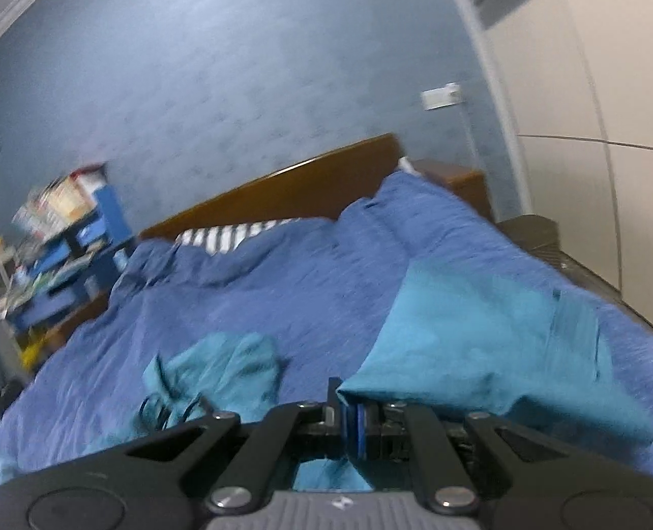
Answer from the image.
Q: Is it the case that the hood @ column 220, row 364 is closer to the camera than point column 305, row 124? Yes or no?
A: yes
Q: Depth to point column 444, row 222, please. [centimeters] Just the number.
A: 80.8
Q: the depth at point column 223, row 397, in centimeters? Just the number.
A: 52.4
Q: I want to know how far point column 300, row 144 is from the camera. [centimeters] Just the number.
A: 178.6
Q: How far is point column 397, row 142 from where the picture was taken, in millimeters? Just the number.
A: 1673
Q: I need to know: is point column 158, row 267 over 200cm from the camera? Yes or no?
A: no
